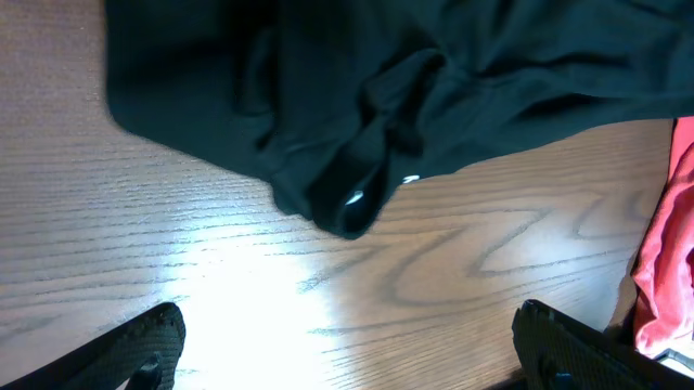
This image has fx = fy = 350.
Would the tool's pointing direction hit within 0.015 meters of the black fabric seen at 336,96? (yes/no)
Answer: no
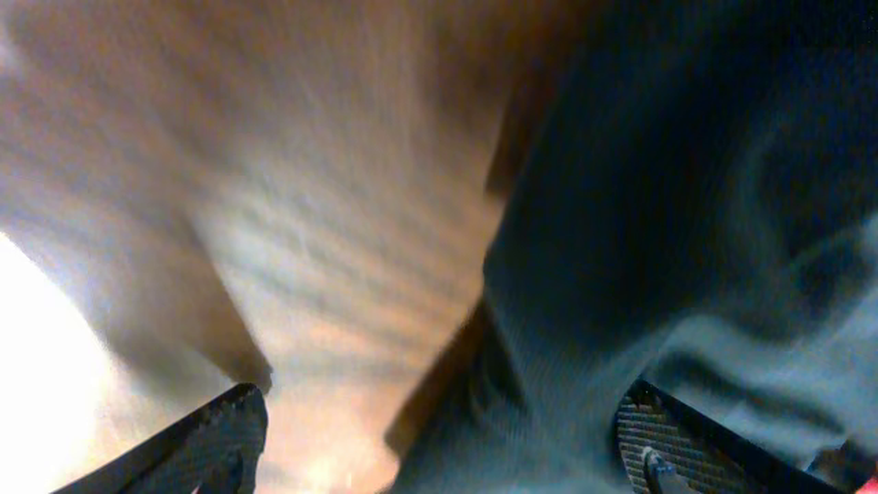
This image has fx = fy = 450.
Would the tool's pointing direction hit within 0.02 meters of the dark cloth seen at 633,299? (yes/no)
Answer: no
